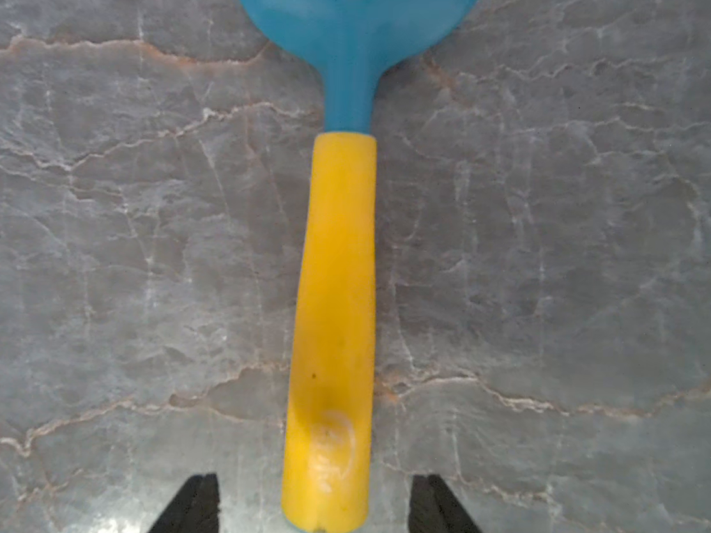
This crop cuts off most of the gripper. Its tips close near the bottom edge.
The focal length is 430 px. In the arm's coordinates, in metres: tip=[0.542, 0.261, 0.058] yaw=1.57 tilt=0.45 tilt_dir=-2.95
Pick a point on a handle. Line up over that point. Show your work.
Handle: pixel (326, 478)
Where the gripper would land: (318, 467)
Offset right in the image ~ 0.002 m
Offset up in the image ~ -0.003 m
Image right, in the arm's axes = (cos(yaw), sin(yaw)) = (cos(1.57), sin(1.57)) = (0.001, 1.000)
Image up, in the arm's axes = (-sin(yaw), cos(yaw)) = (-1.000, 0.001)
Move = offset right * image right + offset up * image up = 0.002 * (0.001, 1.000) + (-0.003) * (-1.000, 0.001) = (0.003, 0.002) m
Goal = tip + move = (0.542, 0.261) + (0.003, 0.002) = (0.545, 0.263) m
Distance to move = sqrt(0.003**2 + 0.002**2) = 0.004 m
Lined up already (within 0.02 m)? 0.004 < 0.02, so yes
